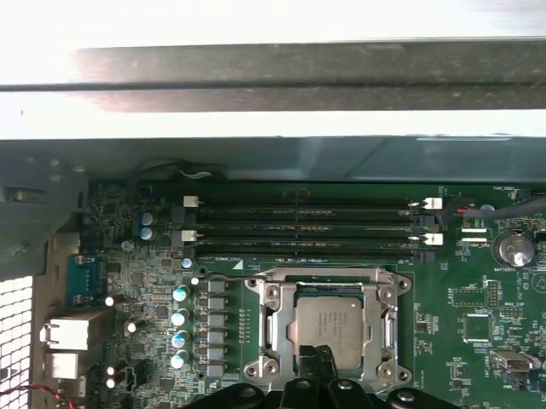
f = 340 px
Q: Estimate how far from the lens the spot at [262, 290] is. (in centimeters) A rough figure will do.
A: 21
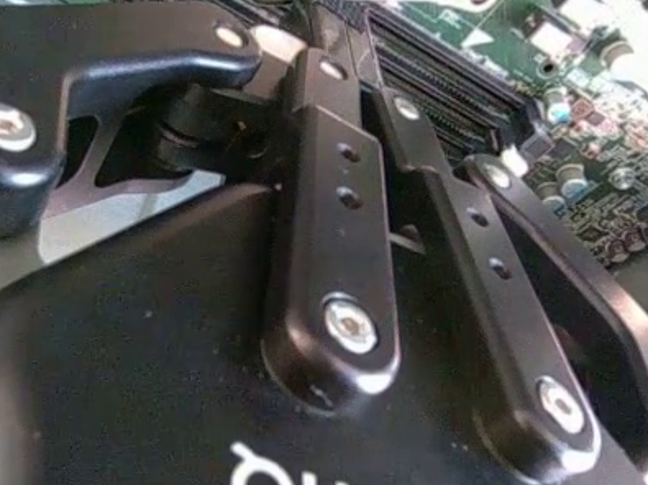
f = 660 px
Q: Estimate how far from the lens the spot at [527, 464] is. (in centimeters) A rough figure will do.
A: 7
